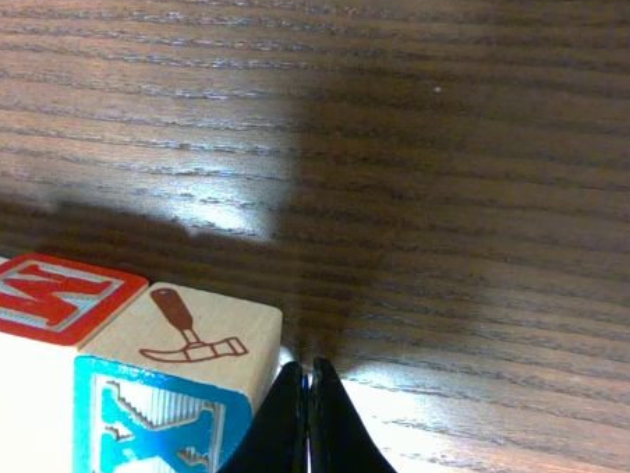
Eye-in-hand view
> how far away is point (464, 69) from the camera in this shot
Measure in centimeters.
roughly 8.0 cm
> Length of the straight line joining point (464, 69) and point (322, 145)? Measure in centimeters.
roughly 2.9 cm
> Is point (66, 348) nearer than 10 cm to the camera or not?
yep
